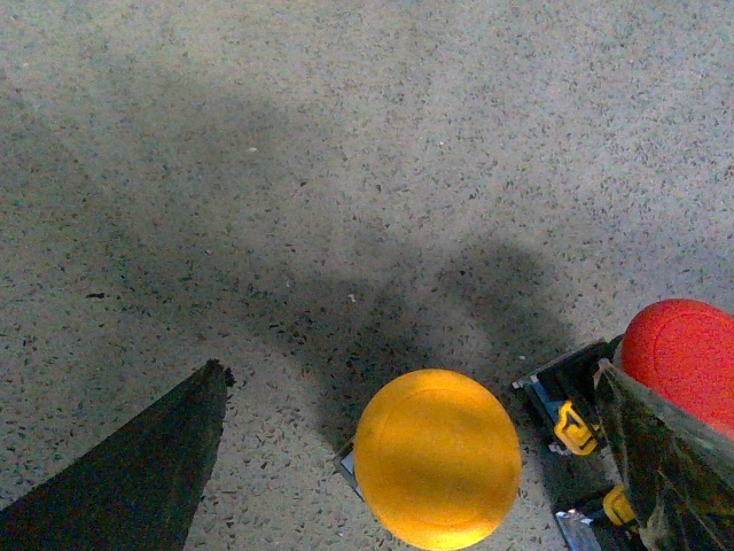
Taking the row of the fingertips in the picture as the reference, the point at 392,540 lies below it.
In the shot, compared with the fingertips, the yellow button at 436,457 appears lower.
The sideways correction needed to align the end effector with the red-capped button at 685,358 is 0.068 m to the right.
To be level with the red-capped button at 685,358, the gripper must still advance 0.008 m.
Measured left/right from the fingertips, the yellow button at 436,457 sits 0.006 m to the right.
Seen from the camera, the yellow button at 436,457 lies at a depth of 0.097 m.
